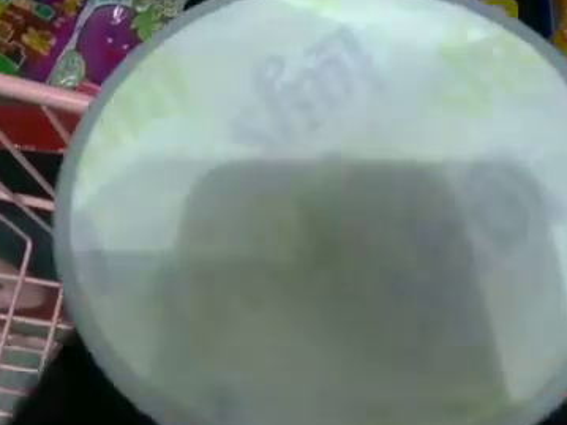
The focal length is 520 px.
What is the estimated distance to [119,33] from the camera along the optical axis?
0.430 meters

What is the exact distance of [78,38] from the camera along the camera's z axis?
1.414 ft

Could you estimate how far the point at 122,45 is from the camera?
428 millimetres

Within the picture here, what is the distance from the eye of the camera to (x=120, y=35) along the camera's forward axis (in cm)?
43.0

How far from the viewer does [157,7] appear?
441 mm

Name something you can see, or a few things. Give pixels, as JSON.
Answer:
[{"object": "lid", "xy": [346, 210]}]

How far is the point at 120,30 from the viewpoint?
43.1 cm

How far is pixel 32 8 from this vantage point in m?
0.449
